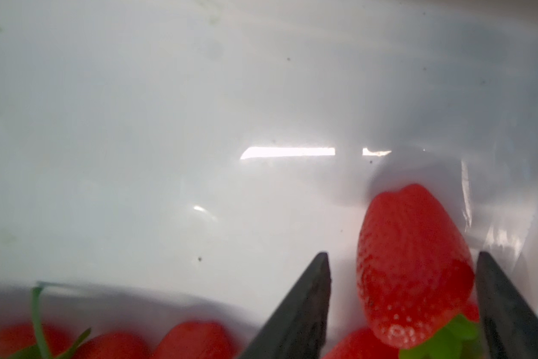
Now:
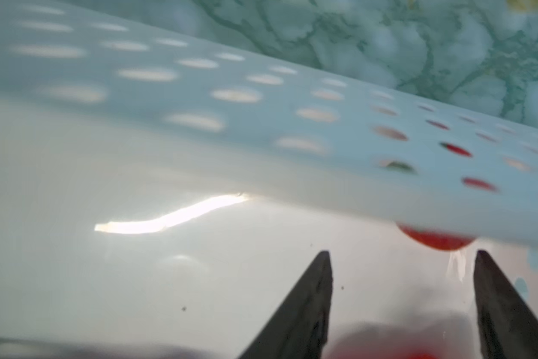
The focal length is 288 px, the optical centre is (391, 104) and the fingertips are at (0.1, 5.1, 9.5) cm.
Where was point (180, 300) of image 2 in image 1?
[195, 250]
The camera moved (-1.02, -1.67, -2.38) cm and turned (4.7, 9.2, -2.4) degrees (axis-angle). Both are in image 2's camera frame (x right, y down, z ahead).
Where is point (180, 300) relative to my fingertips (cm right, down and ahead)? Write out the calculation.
Match in image 1: (195, 250)
Lens distortion: small
Without the rotation = (195, 250) rotated by (-4.7, -9.2, 2.4) degrees = (97, 294)
Shift in x = 97 - 180 = -83 px
Pixels from centre = 97 - 391 = -294 px
Depth = (focal length · move right - pixels from centre · move ahead) / shift = (288 · (-1.02) - (-294) · (-2.38)) / (-83) = (-293.76 - 699.72) / (-83) = -993.48 / (-83) = 12.0 cm
Right of the camera ≈ -8.8 cm
Down from the camera ≈ 7.6 cm
Offset = (right, down, depth) - fingertips = (-8.8, 7.6, 12.0) - (0.1, 5.1, 9.5) = (-8.9, 2.5, 2.5) cm
Between the fingers? no
